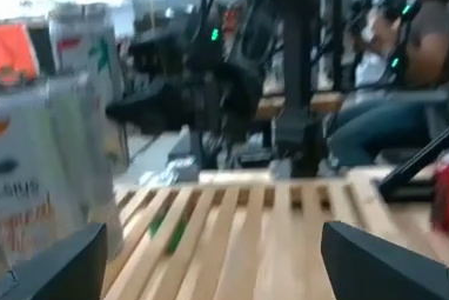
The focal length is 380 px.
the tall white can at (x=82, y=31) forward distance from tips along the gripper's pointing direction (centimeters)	32
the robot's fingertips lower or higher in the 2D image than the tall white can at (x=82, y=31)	lower
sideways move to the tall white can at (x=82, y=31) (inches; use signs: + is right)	-4
